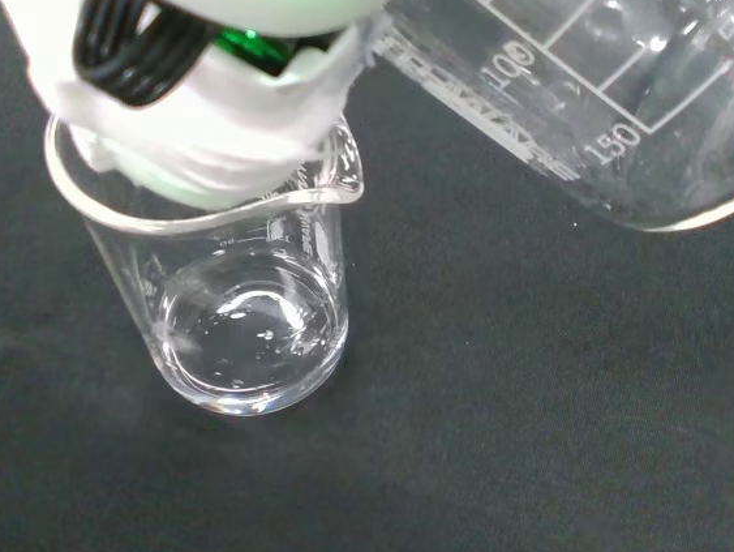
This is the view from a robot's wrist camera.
Depth estimate for the point at (360,462), please. Use centimetres. Answer in JSON.
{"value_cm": 24.0}
If I'm looking through this camera, how far away is the point at (29,150) in centimetres? Answer in JSON.
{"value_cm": 31.9}
Estimate the distance that separates the point at (29,150) and the point at (360,462). Use centimetres. Answer in JSON.
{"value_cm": 18.6}
What's the distance from my viewpoint to the point at (200,385) in centimetres? Answer in JSON.
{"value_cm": 23.7}
